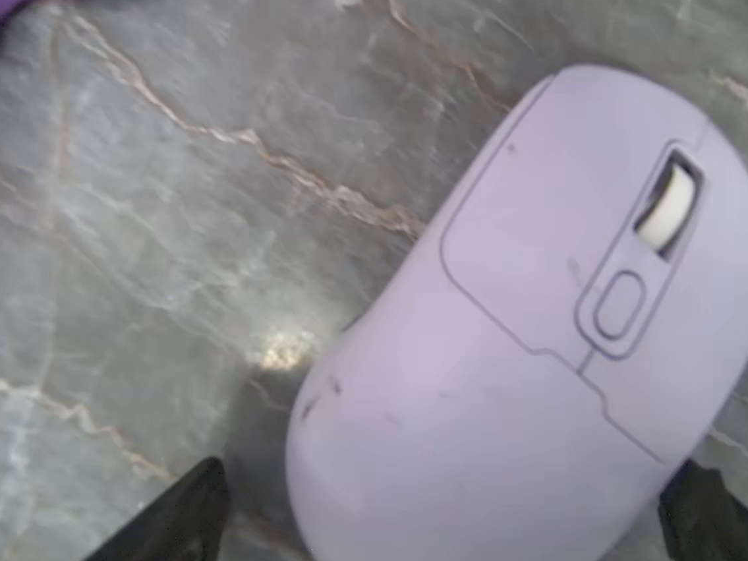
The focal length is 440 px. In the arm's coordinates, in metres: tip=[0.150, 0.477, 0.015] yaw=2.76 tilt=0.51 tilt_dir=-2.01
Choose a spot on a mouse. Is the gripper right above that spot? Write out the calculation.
Mouse: at (507, 408)
Going straight down, the gripper lands at: (438, 494)
Offset right in the picture ≈ 0.009 m
Offset up in the picture ≈ 0.026 m
Picture right, in the arm's axes = (cos(yaw), sin(yaw)) = (cos(2.76), sin(2.76)) = (-0.928, 0.372)
Picture up, in the arm's axes = (-sin(yaw), cos(yaw)) = (-0.372, -0.928)
Move = offset right · picture right + offset up · picture up = 0.009 · (-0.928, 0.372) + 0.026 · (-0.372, -0.928) = (-0.018, -0.021) m
Target = tip + move = (0.150, 0.477) + (-0.018, -0.021) = (0.132, 0.456) m
Distance to move = √((-0.018)² + (-0.021)²) = 0.028 m
Lined up (within 0.02 m)? 0.028 ≥ 0.02, so no
